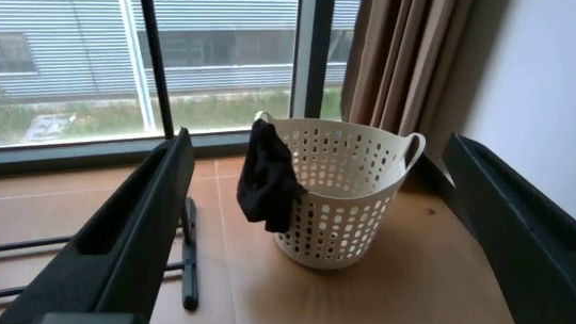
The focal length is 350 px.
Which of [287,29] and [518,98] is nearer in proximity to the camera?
[518,98]

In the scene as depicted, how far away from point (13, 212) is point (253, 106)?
969 millimetres

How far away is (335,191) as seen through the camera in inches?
51.46

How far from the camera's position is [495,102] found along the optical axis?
1141 mm

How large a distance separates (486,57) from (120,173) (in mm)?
1408

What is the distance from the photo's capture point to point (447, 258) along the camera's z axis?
109.5 centimetres

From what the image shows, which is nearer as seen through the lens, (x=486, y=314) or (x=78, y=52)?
(x=486, y=314)

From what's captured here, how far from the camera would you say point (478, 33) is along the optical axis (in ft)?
3.850

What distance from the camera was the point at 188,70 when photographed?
1.384 m

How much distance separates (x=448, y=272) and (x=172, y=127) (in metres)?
0.916

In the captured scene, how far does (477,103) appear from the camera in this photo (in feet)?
3.995

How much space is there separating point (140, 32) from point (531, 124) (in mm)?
1341

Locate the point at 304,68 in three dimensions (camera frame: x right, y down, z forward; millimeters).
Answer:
(71, -397, 1469)

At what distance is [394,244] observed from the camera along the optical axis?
1.148 m

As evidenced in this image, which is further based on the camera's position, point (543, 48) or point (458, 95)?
point (458, 95)

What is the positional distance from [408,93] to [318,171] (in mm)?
481

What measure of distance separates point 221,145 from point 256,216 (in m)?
0.613

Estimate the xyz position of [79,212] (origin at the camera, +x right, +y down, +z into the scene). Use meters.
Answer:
(-0.704, 0.171, 1.167)

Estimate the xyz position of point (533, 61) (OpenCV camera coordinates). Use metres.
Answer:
(0.723, -0.297, 0.990)

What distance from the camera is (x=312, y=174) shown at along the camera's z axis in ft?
4.169

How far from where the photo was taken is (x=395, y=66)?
131.8 centimetres
